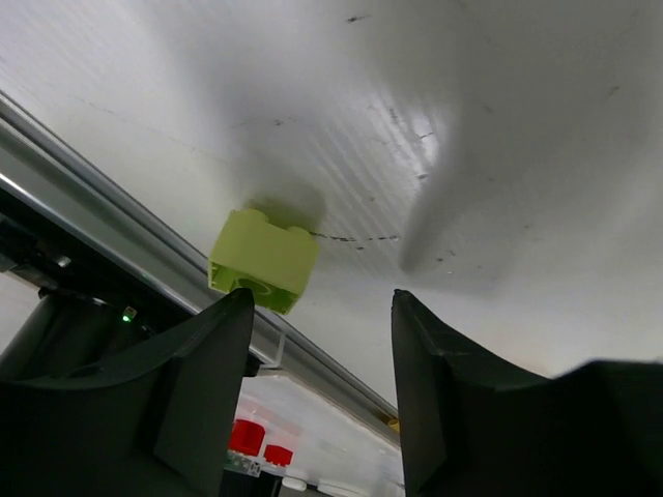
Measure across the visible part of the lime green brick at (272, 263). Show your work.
True span ~ 3.1 cm
Opposite edges: (216, 242), (307, 277)
Span in the image = sqrt((307 - 216)**2 + (277 - 242)**2) = 97 px
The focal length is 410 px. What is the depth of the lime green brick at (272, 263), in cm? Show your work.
Distance from the camera = focal length * true span / span in the image = 410 * 3.1 / 97 = 13.1 cm
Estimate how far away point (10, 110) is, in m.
0.13
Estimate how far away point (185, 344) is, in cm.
9.2
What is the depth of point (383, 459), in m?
0.45
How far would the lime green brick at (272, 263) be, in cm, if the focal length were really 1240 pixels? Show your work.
Distance from the camera = focal length * true span / span in the image = 1240 * 3.1 / 97 = 39.6 cm
